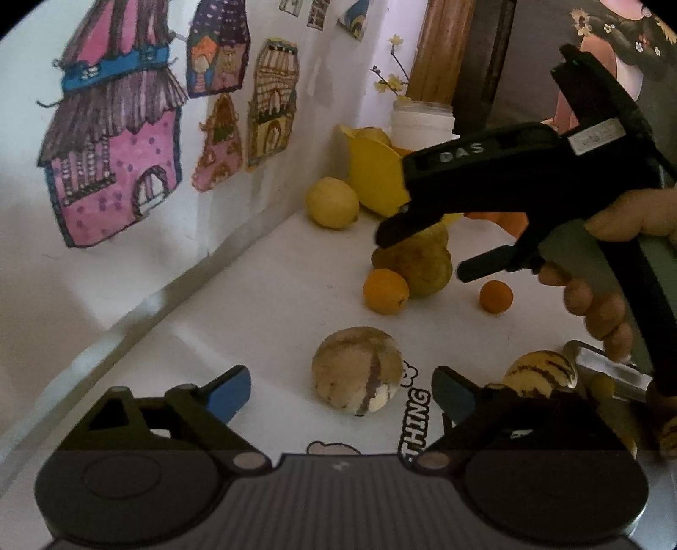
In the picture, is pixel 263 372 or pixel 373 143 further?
pixel 373 143

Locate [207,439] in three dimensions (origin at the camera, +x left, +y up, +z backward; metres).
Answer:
(0.032, -0.035, -0.065)

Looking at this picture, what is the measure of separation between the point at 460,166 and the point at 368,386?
0.112 m

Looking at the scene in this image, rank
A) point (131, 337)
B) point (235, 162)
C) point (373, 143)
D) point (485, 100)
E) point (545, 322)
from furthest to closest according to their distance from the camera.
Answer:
point (485, 100) > point (373, 143) > point (545, 322) > point (235, 162) > point (131, 337)

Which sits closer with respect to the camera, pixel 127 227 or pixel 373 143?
pixel 127 227

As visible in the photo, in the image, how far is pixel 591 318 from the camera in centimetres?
12.5

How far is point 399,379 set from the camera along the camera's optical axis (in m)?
0.155

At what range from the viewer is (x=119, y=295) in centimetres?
12.6

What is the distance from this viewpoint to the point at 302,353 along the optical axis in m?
0.191

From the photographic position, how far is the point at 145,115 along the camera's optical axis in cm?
10.5

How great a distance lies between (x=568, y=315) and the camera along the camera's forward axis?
0.313 metres

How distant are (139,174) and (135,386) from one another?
109 millimetres

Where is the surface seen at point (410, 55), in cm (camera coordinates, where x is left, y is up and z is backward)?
(-11.2, 38.5, -39.2)

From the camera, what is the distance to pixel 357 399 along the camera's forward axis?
145mm

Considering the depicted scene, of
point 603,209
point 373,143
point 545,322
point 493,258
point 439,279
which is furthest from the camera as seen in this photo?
point 373,143

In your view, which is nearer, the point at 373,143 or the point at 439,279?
the point at 439,279

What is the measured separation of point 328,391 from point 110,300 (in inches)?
4.64

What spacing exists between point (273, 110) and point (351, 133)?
0.194m

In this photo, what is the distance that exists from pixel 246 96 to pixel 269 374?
0.176 metres

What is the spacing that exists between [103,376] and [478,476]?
0.178 meters

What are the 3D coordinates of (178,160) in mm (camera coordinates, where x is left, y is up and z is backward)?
(85, 69, -137)

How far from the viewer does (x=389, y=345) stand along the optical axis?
0.156 m

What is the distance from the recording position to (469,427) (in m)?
0.071
